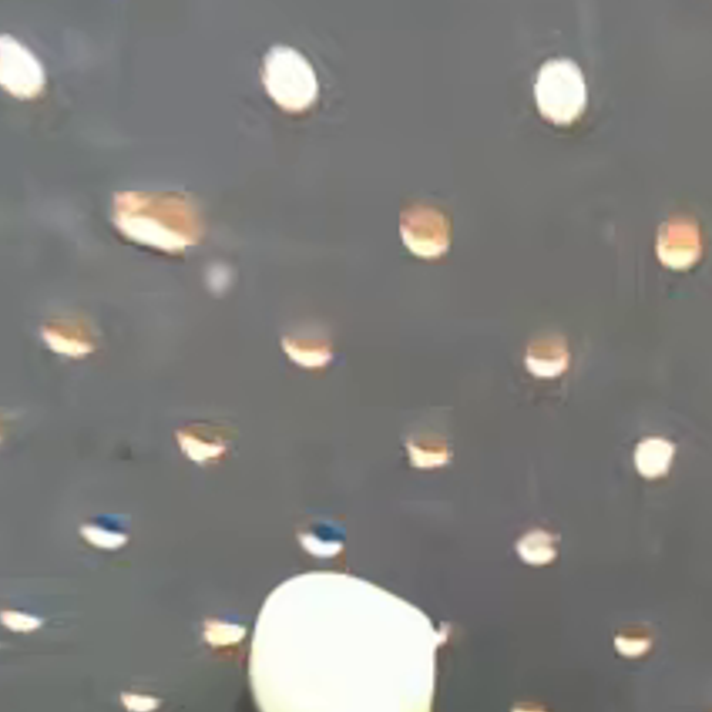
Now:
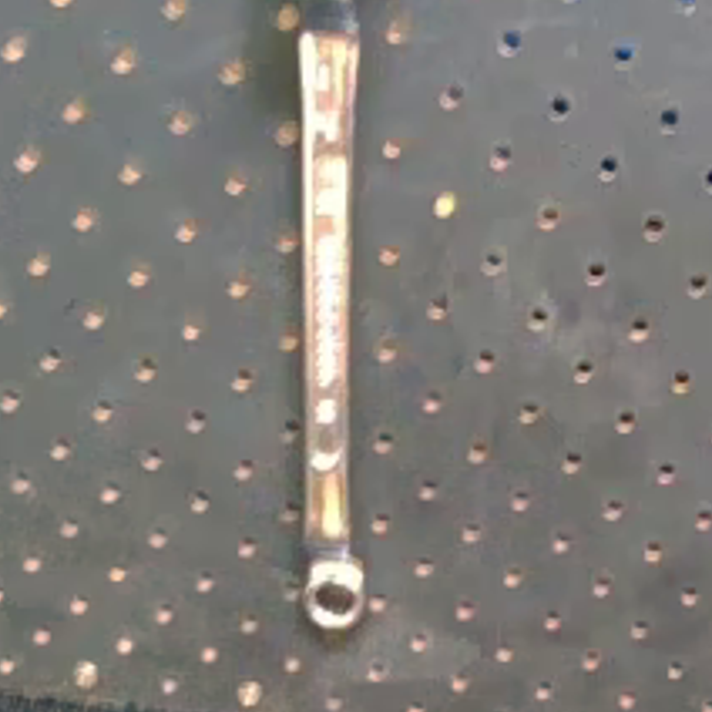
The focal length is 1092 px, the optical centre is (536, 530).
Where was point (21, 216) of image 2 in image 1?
out of view
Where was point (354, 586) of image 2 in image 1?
out of view
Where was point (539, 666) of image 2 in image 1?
out of view
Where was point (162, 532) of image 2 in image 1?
out of view
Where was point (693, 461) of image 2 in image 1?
out of view
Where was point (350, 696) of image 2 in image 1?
out of view
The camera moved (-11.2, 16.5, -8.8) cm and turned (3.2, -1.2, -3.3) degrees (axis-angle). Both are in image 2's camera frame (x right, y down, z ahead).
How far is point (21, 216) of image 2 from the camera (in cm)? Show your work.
Match in image 1: out of view, so can't triangulate
Estimated depth: about 27.8 cm
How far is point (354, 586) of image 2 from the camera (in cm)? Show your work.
Match in image 1: out of view, so can't triangulate
Estimated depth: about 32.1 cm
